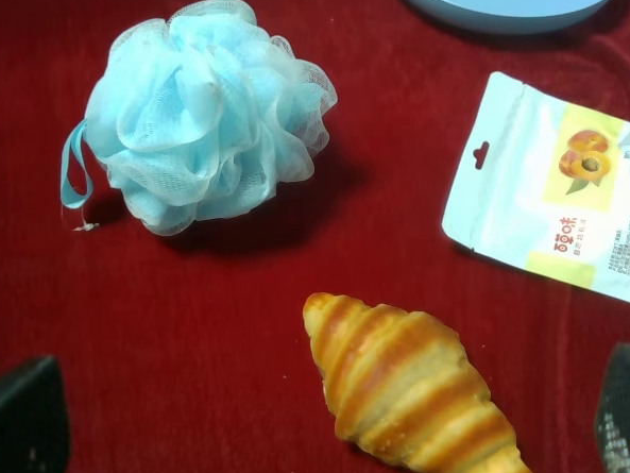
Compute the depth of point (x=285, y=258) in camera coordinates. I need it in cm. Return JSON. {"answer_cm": 41.3}
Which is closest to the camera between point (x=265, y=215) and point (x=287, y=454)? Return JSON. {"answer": "point (x=287, y=454)"}
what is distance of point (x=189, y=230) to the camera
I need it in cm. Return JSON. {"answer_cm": 42.4}
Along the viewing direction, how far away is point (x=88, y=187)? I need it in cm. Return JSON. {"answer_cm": 42.1}
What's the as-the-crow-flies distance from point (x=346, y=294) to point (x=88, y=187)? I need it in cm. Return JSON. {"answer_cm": 18.2}
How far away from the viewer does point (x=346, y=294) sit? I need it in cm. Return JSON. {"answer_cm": 40.0}
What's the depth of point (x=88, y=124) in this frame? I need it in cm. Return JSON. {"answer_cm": 37.8}
